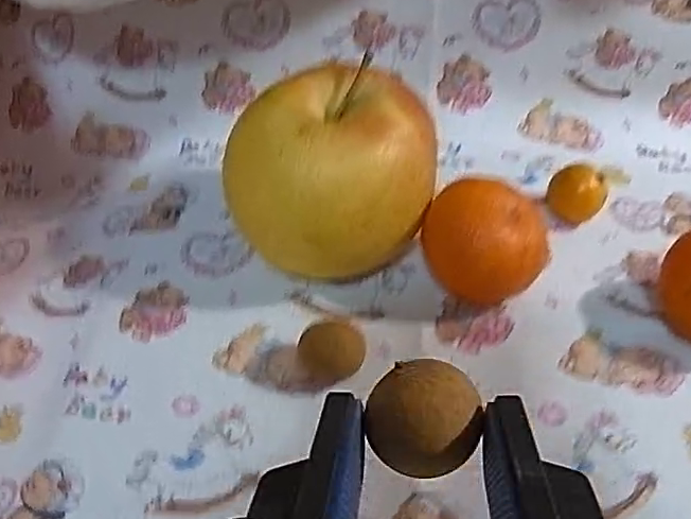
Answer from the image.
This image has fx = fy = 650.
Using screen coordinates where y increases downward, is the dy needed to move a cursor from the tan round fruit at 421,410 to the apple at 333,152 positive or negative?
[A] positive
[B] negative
B
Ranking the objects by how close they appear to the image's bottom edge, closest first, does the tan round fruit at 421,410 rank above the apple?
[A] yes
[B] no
A
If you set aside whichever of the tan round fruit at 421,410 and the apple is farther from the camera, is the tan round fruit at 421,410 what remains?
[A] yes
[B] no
A
